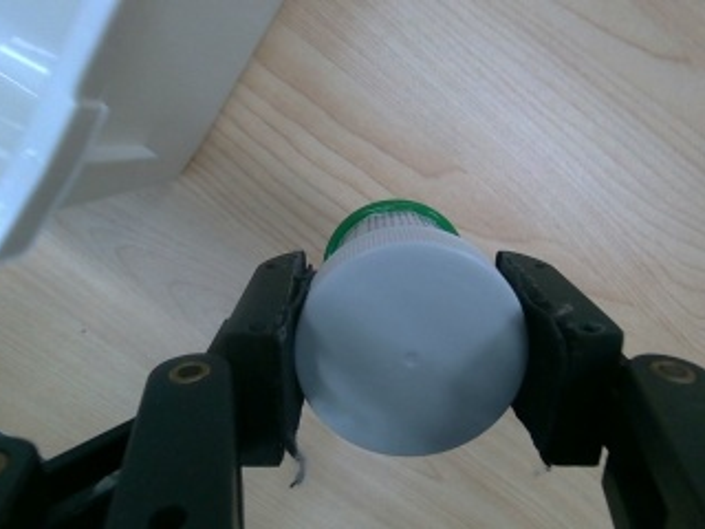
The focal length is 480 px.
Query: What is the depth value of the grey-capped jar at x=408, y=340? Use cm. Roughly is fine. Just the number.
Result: 8
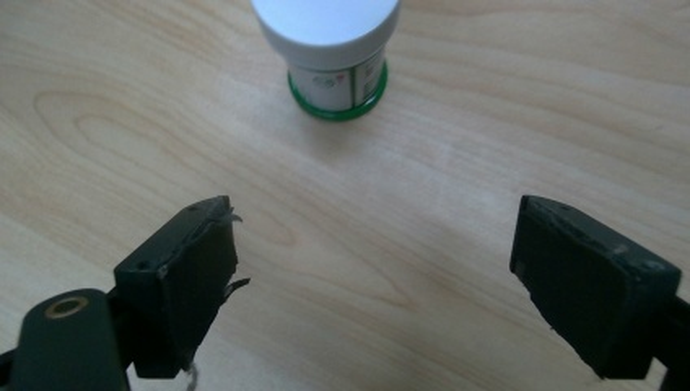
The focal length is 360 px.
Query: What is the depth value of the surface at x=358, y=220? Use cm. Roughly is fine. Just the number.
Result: 13
